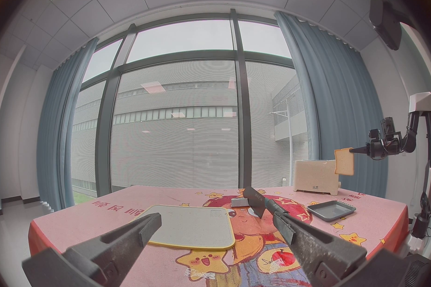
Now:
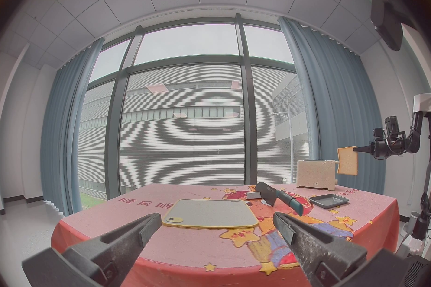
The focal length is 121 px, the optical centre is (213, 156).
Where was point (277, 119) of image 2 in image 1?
[276, 118]
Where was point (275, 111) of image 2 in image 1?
[274, 110]
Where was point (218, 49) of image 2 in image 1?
[212, 45]
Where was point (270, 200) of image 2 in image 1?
[258, 209]
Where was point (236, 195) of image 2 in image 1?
[221, 201]
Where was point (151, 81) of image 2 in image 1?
[145, 81]
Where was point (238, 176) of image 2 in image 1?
[232, 178]
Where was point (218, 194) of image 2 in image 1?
[201, 199]
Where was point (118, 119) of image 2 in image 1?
[109, 119]
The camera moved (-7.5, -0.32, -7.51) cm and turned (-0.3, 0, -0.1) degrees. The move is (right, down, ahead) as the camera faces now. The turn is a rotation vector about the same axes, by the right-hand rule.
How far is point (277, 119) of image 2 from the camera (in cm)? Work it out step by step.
Match in image 1: (276, 118)
Lens distortion: too large to triangulate
Depth ≈ 113.1 cm
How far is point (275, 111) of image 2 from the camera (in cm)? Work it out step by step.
Match in image 1: (274, 110)
Lens distortion: too large to triangulate
Depth ≈ 113.4 cm
